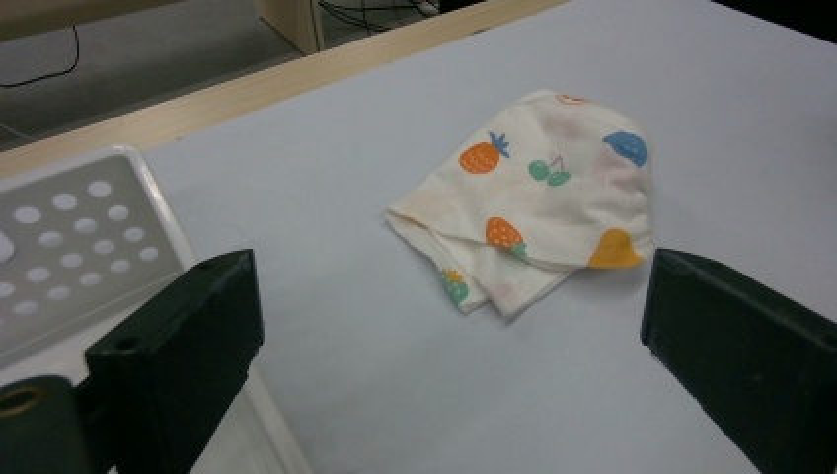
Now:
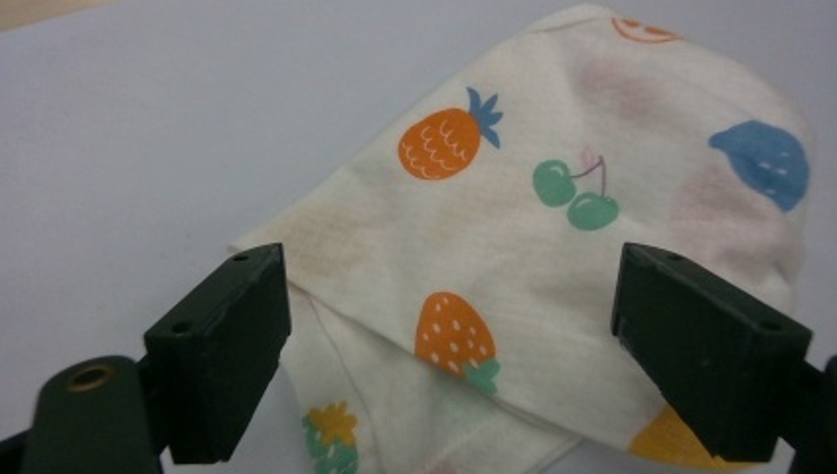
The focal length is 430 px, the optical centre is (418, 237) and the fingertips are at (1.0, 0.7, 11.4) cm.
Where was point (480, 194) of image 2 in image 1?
[504, 178]
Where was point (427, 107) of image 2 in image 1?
[469, 143]
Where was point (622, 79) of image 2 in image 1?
[564, 121]
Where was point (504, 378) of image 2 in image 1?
[529, 249]
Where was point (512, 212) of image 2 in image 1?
[520, 184]
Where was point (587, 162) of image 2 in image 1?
[553, 159]
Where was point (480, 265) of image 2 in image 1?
[509, 207]
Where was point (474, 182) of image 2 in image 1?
[500, 173]
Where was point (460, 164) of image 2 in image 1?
[491, 167]
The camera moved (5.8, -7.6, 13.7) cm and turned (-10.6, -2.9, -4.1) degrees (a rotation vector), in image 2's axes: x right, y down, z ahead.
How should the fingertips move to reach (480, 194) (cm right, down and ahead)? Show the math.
In image 1: (504, 178)
Lens distortion: small
Without the rotation = (504, 178) rotated by (10.6, 2.9, 4.1) degrees = (538, 100)
Parallax in y = 100 - 194 = -94 px
Pixels from centre = 100 - 237 = -137 px
Depth = (focal length * move down - pixels from centre * move ahead) / parallax = (430 * (-7.6) - (-137) * 13.7) / (-94) = (-3268 - (-1876.9)) / (-94) = -1391.1 / (-94) = 14.8 cm
Right of the camera = (x - centre x) * depth / focal length = (480 - 418) * 14.8 / 430 = 2.1 cm
Down from the camera = (y - centre y) * depth / focal length = (194 - 237) * 14.8 / 430 = -1.5 cm
Offset = (right, down, depth) - fingertips = (2.1, -1.5, 14.8) - (1.0, 0.7, 11.4) = (1.1, -2.2, 3.4) cm
Would the fingertips close on that exact spot? no
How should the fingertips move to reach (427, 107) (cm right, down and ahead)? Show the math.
In image 1: (469, 143)
Lens distortion: small
Without the rotation = (469, 143) rotated by (10.6, 2.9, 4.1) degrees = (505, 59)
Parallax in x = 505 - 427 = 78 px
Pixels from centre = 505 - 418 = 87 px
Depth = (focal length * move right - pixels from centre * move ahead) / parallax = (430 * 5.8 - 87 * 13.7) / 78 = (2494 - 1191.9) / 78 = 1302.1 / 78 = 16.7 cm
Right of the camera = (x - centre x) * depth / focal length = (427 - 418) * 16.7 / 430 = 0.3 cm
Down from the camera = (y - centre y) * depth / focal length = (107 - 237) * 16.7 / 430 = -5.0 cm
Offset = (right, down, depth) - fingertips = (0.3, -5.0, 16.7) - (1.0, 0.7, 11.4) = (-0.7, -5.7, 5.3) cm
Would the fingertips close on that exact spot? no
